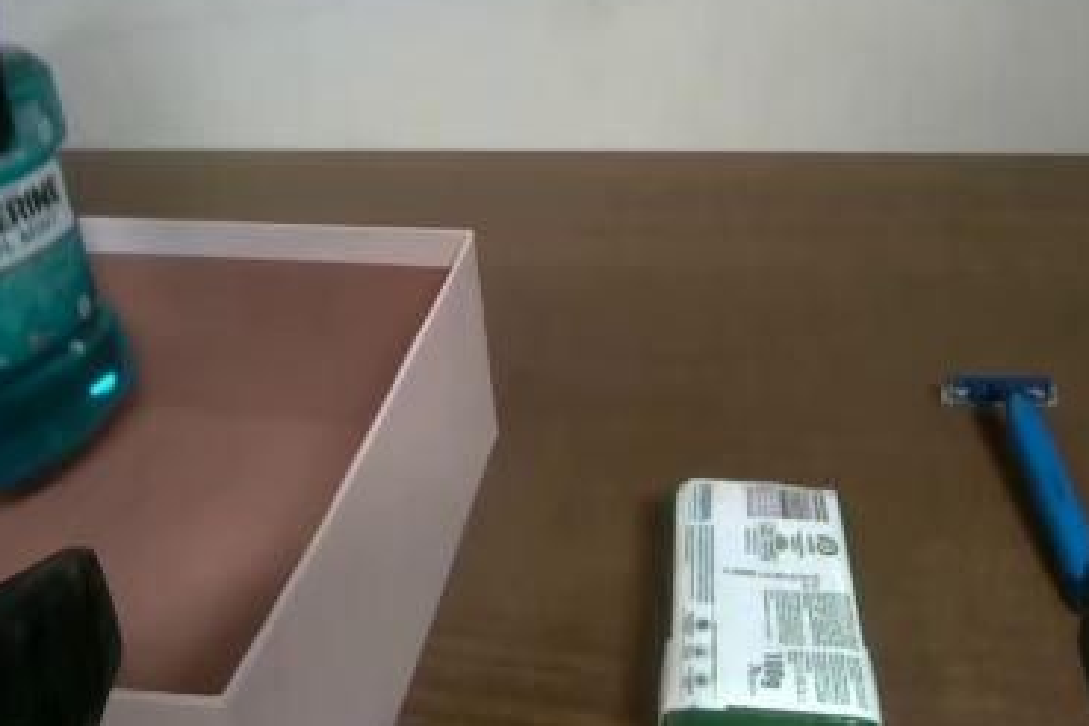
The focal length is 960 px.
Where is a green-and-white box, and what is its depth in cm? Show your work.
Position in the image: (768, 683)
Endpoints: (671, 622), (860, 635)
Size in pixels = √((860 - 671)² + (635 - 622)²) = 189 px
Real size ≈ 5.1 cm
Distance from the camera = focal length × real size / size in pixels = 960 × 5.1 / 189 = 25.9 cm
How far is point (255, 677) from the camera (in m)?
0.188
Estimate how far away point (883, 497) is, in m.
0.344
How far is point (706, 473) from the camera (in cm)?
35.9
